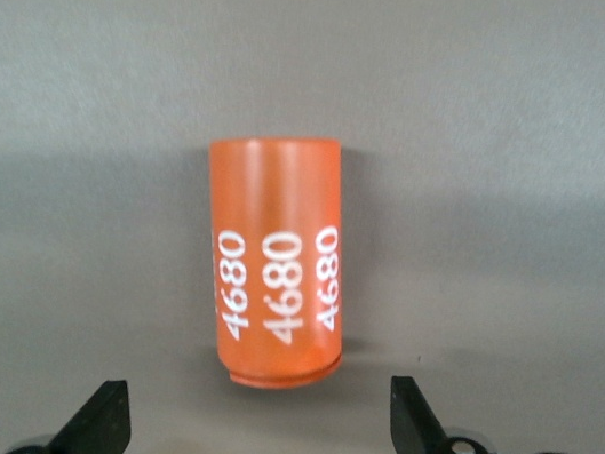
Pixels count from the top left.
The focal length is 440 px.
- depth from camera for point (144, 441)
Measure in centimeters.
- ~19.3 centimeters.
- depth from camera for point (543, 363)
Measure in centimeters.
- ~18.4 centimeters.
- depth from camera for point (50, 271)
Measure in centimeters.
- ~18.3 centimeters.
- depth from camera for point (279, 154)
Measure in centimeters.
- ~13.8 centimeters.
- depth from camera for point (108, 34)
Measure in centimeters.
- ~16.8 centimeters.
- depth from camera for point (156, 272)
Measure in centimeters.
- ~18.2 centimeters.
